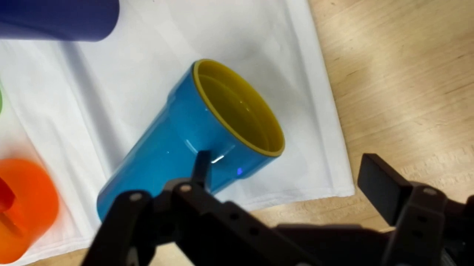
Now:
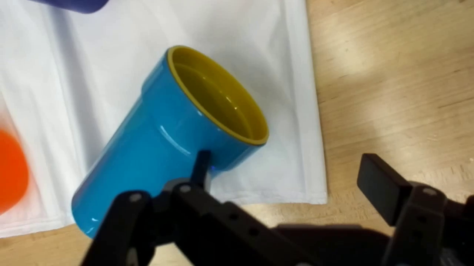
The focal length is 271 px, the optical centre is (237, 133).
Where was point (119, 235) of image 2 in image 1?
on the gripper
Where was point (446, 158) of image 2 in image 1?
[457, 140]
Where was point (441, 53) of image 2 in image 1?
[443, 42]
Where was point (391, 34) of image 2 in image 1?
[393, 29]
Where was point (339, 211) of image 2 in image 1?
[360, 200]
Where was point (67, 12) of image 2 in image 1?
[77, 44]
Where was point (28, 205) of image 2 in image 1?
[62, 227]
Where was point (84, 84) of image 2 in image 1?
[101, 108]
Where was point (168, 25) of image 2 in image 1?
[176, 43]
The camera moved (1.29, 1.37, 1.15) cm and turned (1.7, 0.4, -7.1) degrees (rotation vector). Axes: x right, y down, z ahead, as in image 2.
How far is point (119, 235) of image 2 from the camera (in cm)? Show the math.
In image 1: it moves with the camera, so can't triangulate
Depth ≈ 8.5 cm
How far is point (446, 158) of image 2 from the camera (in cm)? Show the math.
In image 1: (457, 140)
Lens distortion: small
Corrected for the turn = (457, 140) rotated by (-1.7, -0.4, 7.1) degrees = (451, 175)
Disparity in y = 175 − 158 = 17 px
Pixels from centre = 175 − 133 = 42 px
Depth = (focal length × move down − pixels from centre × move ahead) ÷ disparity = (271 × 1.37 − 42 × 1.15) ÷ 17 = (371.27 − 48.3) ÷ 17 = 322.97 ÷ 17 = 19.0 cm
